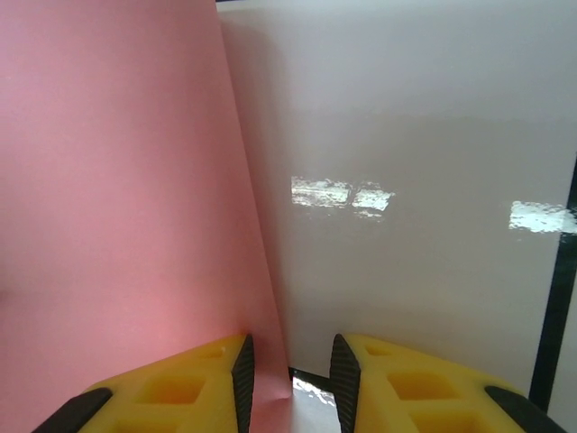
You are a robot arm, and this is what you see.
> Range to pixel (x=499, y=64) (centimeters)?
About 7.2 cm.
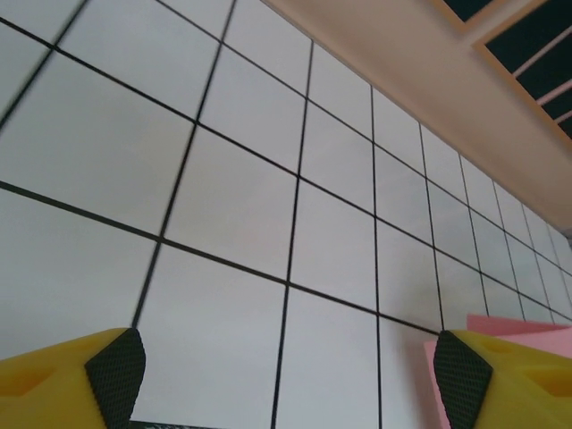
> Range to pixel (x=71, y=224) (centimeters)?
About 19.5 cm.
